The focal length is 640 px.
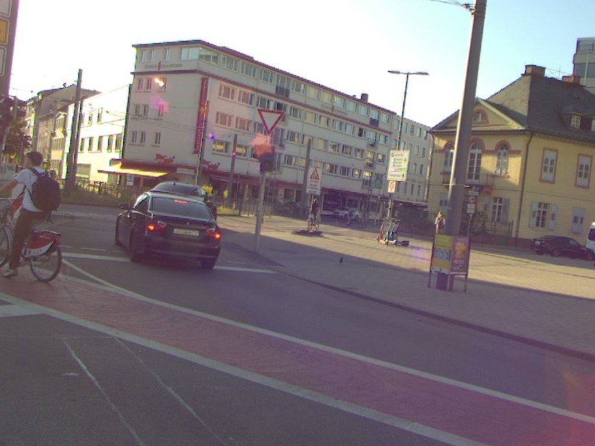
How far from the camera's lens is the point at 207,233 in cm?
1274

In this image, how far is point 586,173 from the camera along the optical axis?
52086mm

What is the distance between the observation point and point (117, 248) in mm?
15302

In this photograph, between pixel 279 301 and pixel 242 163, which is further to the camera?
pixel 242 163

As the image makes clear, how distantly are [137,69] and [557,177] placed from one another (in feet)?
148

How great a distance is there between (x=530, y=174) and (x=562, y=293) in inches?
1381

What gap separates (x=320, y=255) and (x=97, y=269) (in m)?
11.2

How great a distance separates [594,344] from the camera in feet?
32.7

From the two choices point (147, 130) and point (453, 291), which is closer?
point (453, 291)

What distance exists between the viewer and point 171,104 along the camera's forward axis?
67210 millimetres

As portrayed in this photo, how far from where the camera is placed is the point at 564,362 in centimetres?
869

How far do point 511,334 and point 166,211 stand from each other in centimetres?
701

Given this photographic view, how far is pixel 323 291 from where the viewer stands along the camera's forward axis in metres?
12.7

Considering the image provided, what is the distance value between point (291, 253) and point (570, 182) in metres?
37.8

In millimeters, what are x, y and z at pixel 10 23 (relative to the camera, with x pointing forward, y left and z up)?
(16727, 7423, 4974)

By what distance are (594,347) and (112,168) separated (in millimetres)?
64837

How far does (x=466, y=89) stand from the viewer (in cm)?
1486

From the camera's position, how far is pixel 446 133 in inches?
2205

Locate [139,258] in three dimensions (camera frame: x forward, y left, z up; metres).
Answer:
(12.90, 3.15, -0.68)

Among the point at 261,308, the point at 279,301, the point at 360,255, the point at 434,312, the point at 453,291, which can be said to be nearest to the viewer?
the point at 261,308

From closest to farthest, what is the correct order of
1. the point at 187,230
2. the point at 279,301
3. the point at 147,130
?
the point at 279,301 → the point at 187,230 → the point at 147,130

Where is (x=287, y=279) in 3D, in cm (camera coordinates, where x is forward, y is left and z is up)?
(1399, 22, -118)
